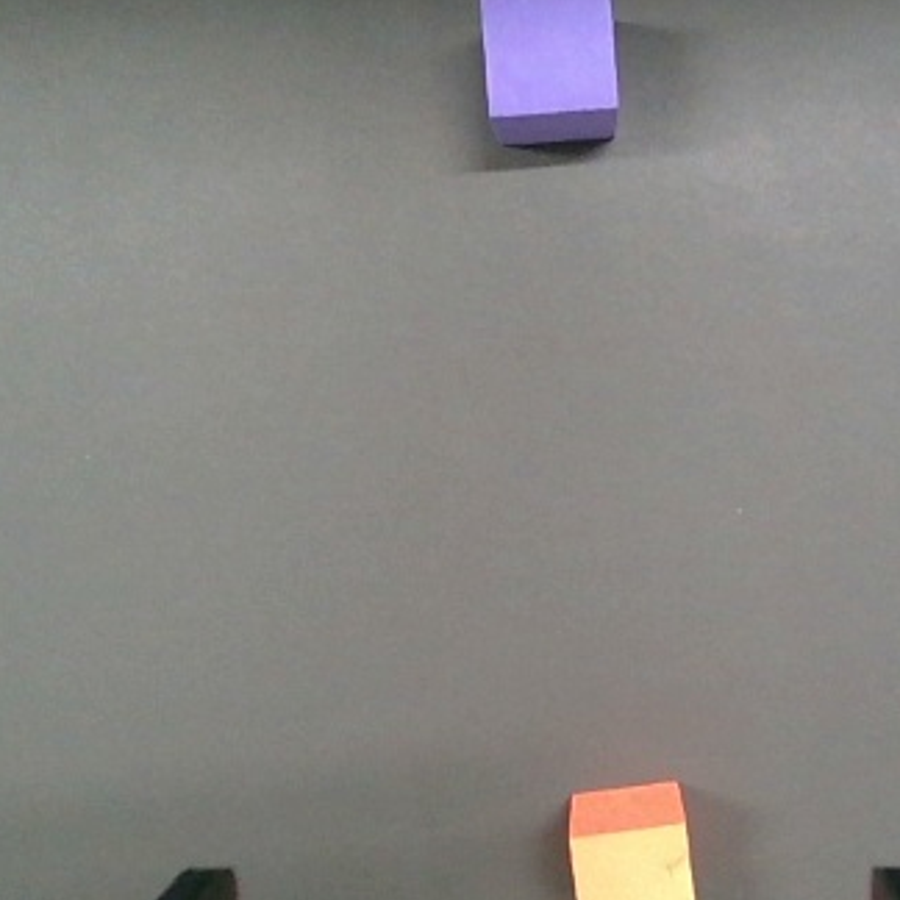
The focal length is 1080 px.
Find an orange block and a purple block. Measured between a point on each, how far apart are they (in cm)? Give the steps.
Orange block: pixel (631, 840), depth ≈ 55.5 cm
Purple block: pixel (545, 29), depth ≈ 50.3 cm
Difference in the image plane ≈ 39.8 cm
Depth difference = 55.5 - 50.3 = 5.2 cm
Distance = sqrt(difference in the image plane^2 + depth difference^2) = sqrt(39.8^2 + 5.2^2) = 40.1 cm
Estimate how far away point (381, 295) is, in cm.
57.5
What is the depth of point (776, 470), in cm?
58.8
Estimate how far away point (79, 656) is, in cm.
59.8
